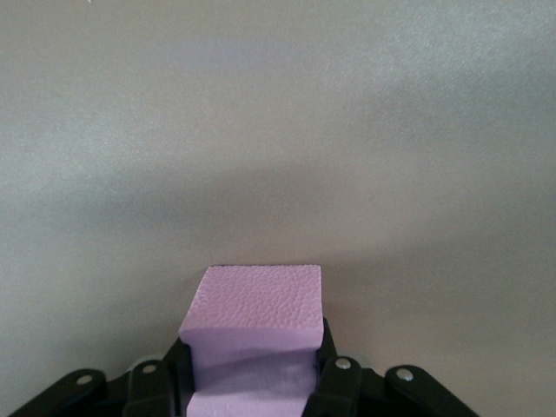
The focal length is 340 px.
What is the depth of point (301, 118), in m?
0.162
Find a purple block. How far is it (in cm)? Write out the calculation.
Pixel: (252, 327)
Edge pixels: (184, 342), (321, 340)
Span in the image = sqrt((321 - 184)^2 + (342 - 340)^2) = 137 px
Actual span: about 5.3 cm
Distance = focal length * actual span / span in the image = 340 * 5.3 / 137 = 13.2 cm
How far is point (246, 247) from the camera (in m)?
0.180
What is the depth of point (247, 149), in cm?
16.7
